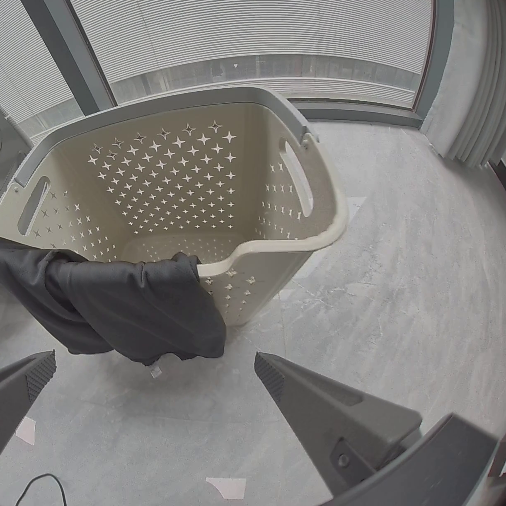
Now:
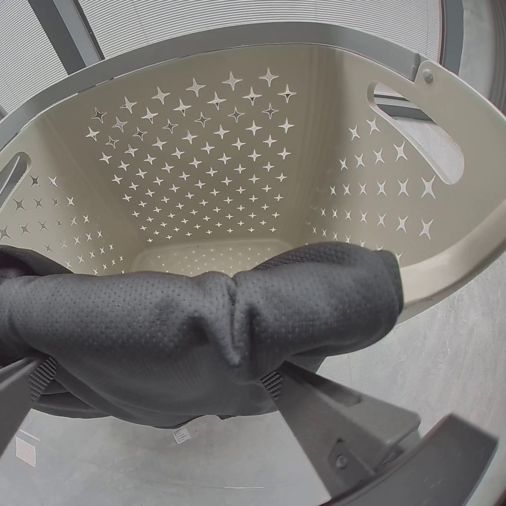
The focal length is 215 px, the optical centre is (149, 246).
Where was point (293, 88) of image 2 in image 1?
[233, 133]
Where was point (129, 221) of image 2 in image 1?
[119, 218]
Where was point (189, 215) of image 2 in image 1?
[165, 215]
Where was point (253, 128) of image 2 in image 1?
[206, 159]
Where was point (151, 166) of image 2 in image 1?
[135, 182]
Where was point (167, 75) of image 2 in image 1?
[143, 124]
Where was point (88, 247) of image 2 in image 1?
[90, 239]
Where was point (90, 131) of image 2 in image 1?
[91, 158]
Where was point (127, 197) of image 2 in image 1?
[118, 202]
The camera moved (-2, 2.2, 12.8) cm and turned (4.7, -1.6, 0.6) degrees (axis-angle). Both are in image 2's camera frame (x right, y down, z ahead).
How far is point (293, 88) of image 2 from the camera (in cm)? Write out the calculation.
In image 1: (233, 133)
Lens distortion: too large to triangulate
Estimated depth ≈ 17.1 cm
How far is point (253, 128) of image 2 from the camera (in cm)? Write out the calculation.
In image 1: (206, 159)
Lens distortion: too large to triangulate
Estimated depth ≈ 22.3 cm
